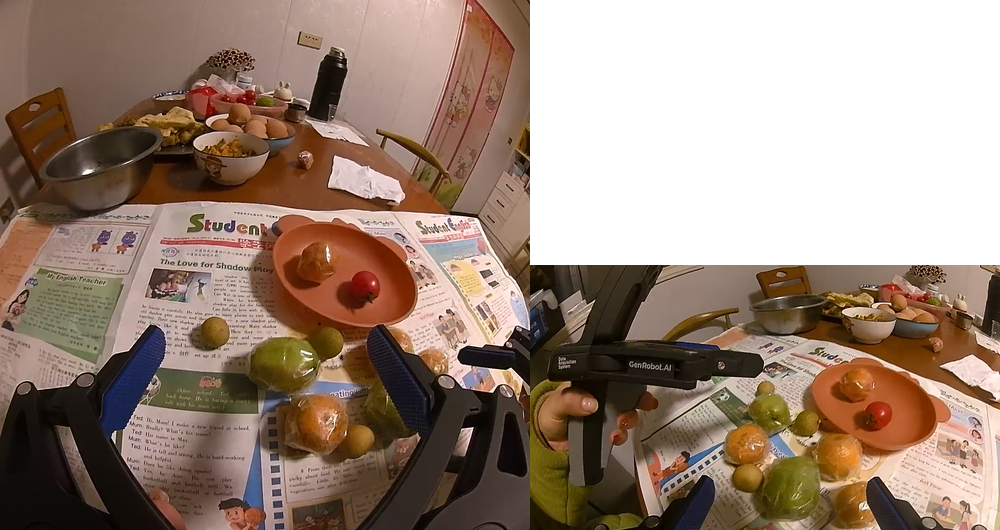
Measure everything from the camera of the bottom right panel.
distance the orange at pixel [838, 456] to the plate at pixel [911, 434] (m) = 0.101
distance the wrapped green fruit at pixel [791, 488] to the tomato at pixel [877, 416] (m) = 0.119
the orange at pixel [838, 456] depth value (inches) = 6.3
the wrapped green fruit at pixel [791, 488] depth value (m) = 0.139
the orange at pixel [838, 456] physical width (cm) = 3.9
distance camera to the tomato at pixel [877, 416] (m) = 0.198
